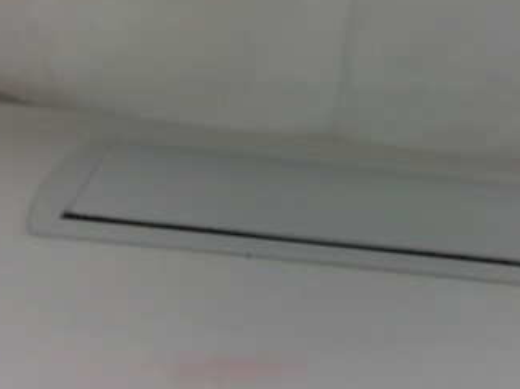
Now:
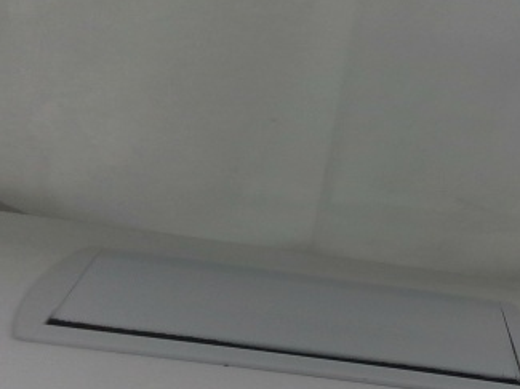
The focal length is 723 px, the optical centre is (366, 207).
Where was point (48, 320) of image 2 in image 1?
[64, 215]
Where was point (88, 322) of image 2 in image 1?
[105, 216]
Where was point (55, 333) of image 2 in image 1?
[71, 228]
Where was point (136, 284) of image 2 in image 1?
[152, 176]
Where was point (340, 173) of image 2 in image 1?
[359, 53]
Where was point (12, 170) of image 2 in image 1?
[15, 60]
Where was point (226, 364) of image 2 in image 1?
[248, 255]
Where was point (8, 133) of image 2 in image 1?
[7, 20]
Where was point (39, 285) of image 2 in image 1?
[52, 179]
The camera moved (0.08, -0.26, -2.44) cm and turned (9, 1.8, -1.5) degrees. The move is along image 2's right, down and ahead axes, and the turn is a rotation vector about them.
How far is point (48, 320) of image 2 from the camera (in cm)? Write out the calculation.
Same point in image 1: (64, 215)
Lens distortion: small
Without the rotation = (64, 215) rotated by (-9, -1.8, 1.5) degrees = (31, 322)
Shift in x = 31 − 48 = -17 px
Pixels from centre = 31 − 366 = -335 px
Depth = (focal length × move right − pixels from centre × move ahead) / shift = (723 × 0.08 − (-335) × (-2.44)) / (-17) = (57.84 − 817.4) / (-17) = -759.56 / (-17) = 44.7 cm
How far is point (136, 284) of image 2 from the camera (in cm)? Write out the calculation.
Same point in image 1: (152, 176)
Lens distortion: small
Without the rotation = (152, 176) rotated by (-9, -1.8, 1.5) degrees = (125, 284)
Shift in x = 125 − 136 = -11 px
Pixels from centre = 125 − 366 = -241 px
Depth = (focal length × move right − pixels from centre × move ahead) / shift = (723 × 0.08 − (-241) × (-2.44)) / (-11) = (57.84 − 588.04) / (-11) = -530.2 / (-11) = 48.2 cm
